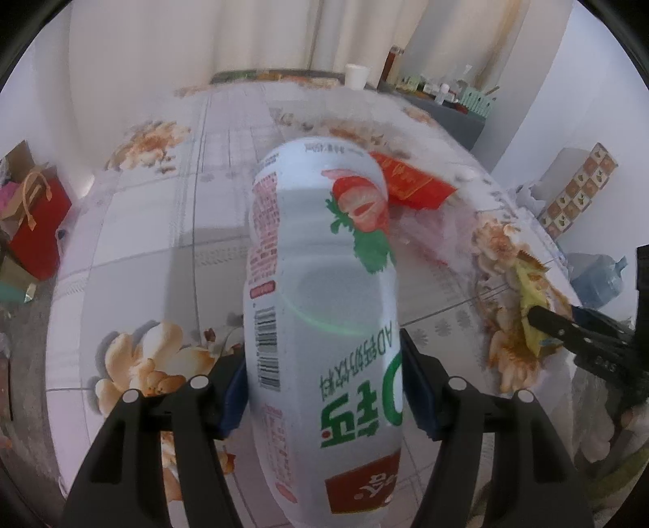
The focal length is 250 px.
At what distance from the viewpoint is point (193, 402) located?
0.210ft

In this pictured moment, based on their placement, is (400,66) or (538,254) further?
(400,66)

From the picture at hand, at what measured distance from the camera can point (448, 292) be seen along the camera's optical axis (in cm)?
18.4

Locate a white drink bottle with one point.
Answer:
[321,264]

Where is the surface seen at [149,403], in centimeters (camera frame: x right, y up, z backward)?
(-6.2, -4.6, -6.3)

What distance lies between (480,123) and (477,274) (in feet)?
3.844

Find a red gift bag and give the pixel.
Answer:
(37, 228)

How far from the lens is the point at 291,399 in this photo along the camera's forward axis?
73mm

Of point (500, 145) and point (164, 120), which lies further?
point (500, 145)

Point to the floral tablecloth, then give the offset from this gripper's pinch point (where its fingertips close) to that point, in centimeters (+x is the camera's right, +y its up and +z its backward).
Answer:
(154, 228), offset (-14.1, 7.3, -4.0)

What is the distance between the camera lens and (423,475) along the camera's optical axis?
0.352ft

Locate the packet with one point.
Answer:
(531, 293)

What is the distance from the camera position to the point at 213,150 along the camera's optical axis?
23.8 cm

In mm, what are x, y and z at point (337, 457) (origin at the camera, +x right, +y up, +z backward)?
(4, -61, -67)

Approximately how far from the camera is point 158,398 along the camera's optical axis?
6.7cm

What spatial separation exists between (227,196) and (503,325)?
27.0cm

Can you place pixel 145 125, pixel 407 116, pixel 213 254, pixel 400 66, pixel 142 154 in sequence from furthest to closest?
pixel 400 66
pixel 407 116
pixel 145 125
pixel 142 154
pixel 213 254

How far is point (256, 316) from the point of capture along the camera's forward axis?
0.285 feet

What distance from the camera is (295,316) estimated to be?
3.12 inches

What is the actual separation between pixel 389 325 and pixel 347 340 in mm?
17

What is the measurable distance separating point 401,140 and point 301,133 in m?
0.148
